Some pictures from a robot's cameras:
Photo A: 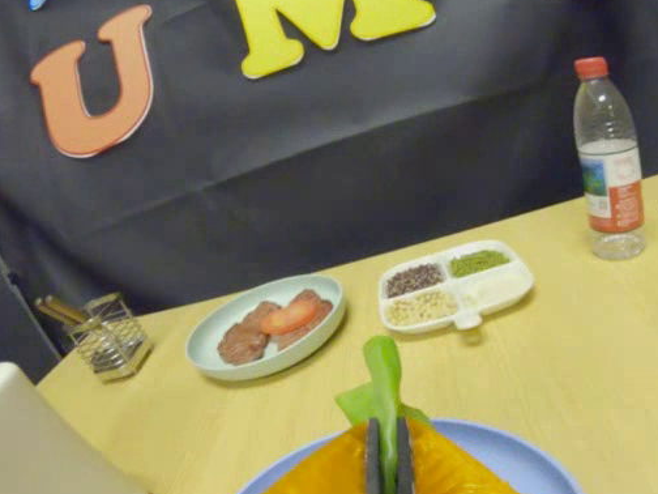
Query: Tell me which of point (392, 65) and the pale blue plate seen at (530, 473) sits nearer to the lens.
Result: The pale blue plate seen at (530, 473)
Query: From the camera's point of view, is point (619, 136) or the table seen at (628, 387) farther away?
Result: Point (619, 136)
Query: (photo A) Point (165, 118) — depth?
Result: 0.721 m
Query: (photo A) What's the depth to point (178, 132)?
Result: 0.728 m
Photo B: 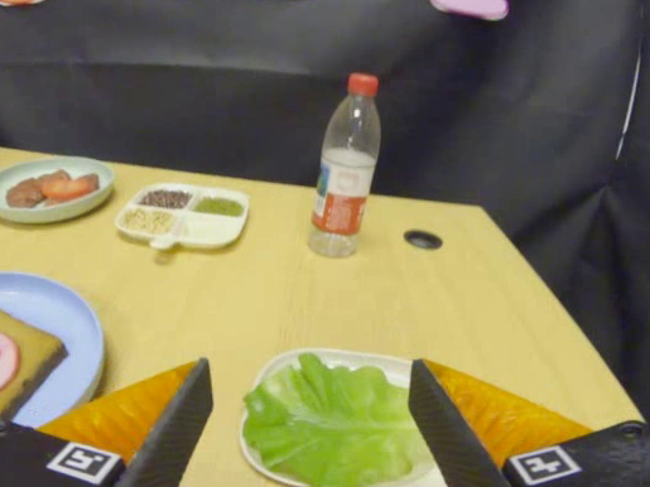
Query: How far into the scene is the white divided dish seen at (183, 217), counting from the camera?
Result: 0.499 m
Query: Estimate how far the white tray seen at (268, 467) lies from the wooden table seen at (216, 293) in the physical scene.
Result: 0.216 m
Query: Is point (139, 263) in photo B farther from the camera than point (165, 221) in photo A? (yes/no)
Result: No
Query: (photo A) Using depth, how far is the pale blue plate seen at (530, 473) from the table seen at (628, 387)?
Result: 0.105 m
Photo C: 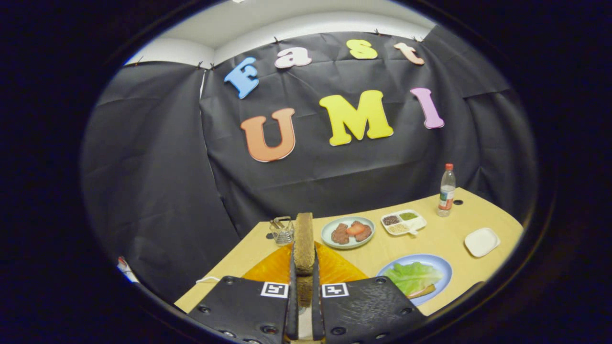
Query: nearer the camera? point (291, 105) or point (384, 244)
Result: Point (384, 244)
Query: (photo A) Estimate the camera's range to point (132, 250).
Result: 0.796 m
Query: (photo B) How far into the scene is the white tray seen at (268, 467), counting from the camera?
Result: 0.214 m
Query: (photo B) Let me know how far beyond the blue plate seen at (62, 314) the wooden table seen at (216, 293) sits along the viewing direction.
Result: 0.101 m
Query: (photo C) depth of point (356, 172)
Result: 0.791 m
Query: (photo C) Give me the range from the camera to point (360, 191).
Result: 0.805 m
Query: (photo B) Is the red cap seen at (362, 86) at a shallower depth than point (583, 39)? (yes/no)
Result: Yes
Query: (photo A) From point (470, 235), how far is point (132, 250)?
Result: 0.647 m
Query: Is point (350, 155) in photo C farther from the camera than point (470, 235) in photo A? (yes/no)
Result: Yes
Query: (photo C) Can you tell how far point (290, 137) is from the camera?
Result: 0.800 m
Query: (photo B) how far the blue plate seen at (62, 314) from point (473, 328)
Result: 0.372 m
